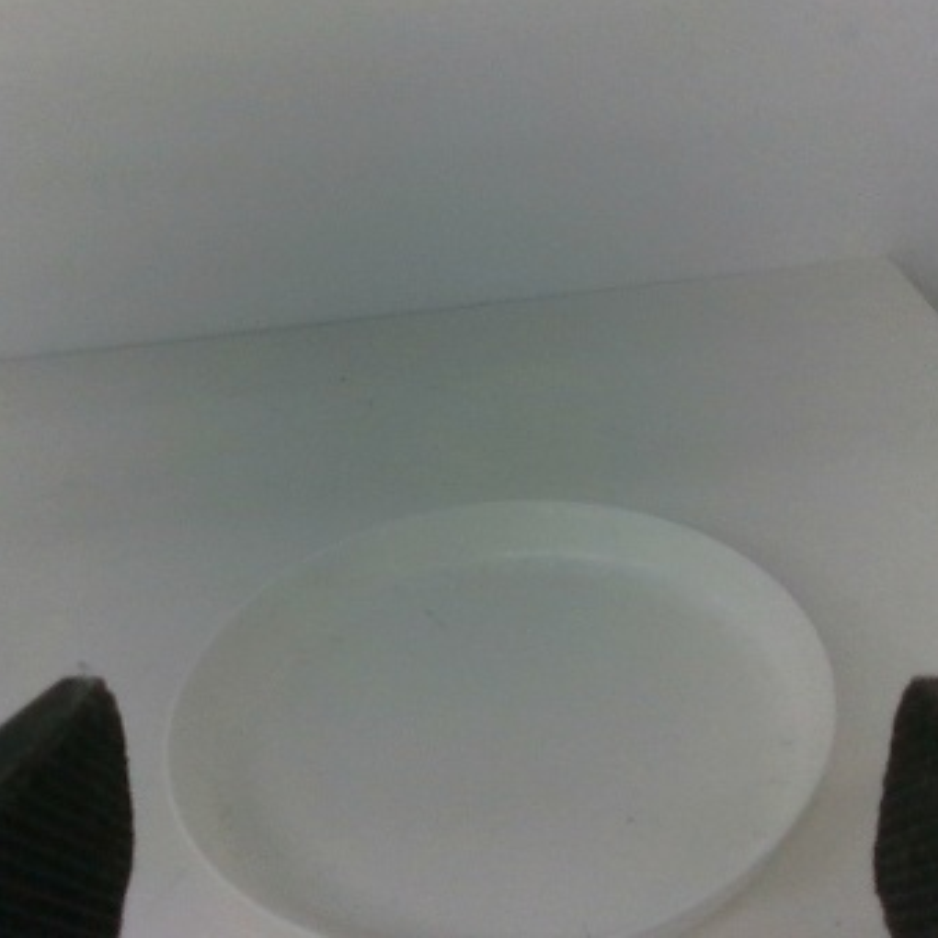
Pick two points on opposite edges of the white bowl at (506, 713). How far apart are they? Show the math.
Actual size: about 18.1 cm
Opposite edges: (172, 720), (834, 720)
Apparent size = 834 - 172 = 662 px
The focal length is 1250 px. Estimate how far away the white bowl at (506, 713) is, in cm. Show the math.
Depth = focal length * actual size / apparent size = 1250 * 18.1 / 662 = 34.2 cm
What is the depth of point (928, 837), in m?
0.108
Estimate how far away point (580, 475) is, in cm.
48.7
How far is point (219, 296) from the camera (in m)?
0.647
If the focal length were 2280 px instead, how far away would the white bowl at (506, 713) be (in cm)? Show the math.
Depth = focal length * actual size / apparent size = 2280 * 18.1 / 662 = 62.3 cm
